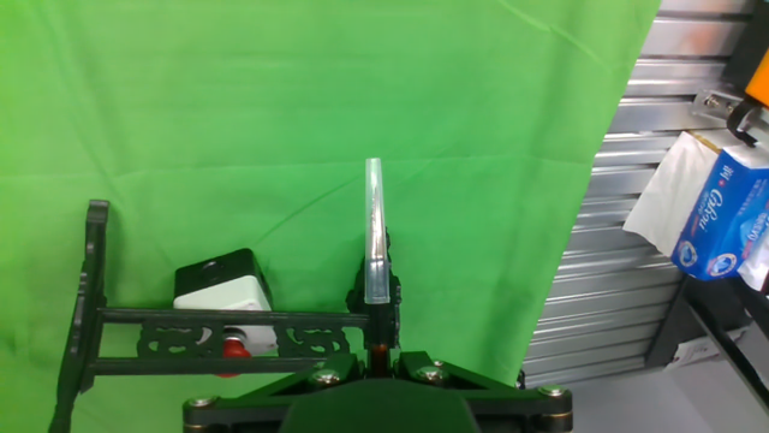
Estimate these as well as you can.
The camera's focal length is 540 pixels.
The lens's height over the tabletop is thirty-nine centimetres.
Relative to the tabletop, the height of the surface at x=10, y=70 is zero centimetres.
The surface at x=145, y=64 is zero centimetres above the tabletop.
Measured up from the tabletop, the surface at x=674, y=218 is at four centimetres.
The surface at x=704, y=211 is six centimetres above the tabletop.
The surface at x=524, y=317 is three centimetres above the tabletop.
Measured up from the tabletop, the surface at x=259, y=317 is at seven centimetres.
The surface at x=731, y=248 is nine centimetres above the tabletop.
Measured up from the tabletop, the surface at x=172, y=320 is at eight centimetres.
